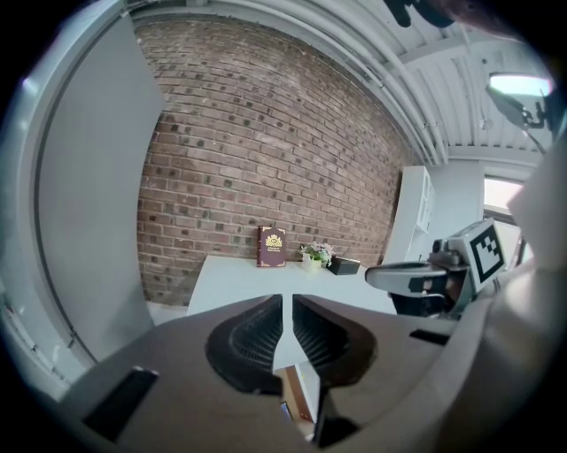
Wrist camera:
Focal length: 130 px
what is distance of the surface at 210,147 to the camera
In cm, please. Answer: 58.2 centimetres
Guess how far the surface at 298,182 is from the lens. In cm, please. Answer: 81.1 centimetres
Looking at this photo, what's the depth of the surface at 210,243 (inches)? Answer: 26.9 inches
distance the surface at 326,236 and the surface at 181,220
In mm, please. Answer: 952 millimetres
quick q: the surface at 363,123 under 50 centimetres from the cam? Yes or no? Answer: no
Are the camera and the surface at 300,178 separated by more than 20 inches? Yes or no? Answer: yes
